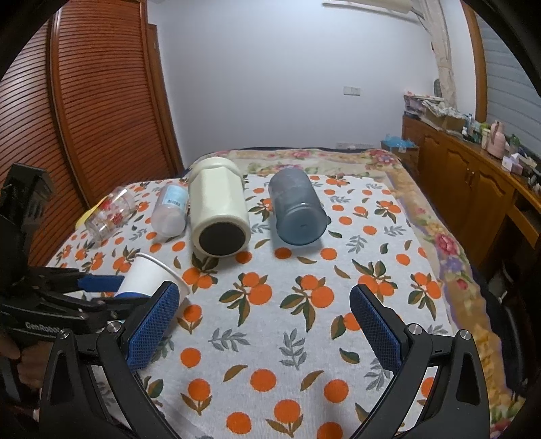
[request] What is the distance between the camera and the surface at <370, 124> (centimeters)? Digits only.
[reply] 180.3
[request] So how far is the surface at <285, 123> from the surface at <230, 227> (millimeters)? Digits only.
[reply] 2061
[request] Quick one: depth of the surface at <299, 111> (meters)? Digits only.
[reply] 1.881
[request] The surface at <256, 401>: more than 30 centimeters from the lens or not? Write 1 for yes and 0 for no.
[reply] 0
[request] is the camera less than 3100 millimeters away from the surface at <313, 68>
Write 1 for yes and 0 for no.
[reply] 1
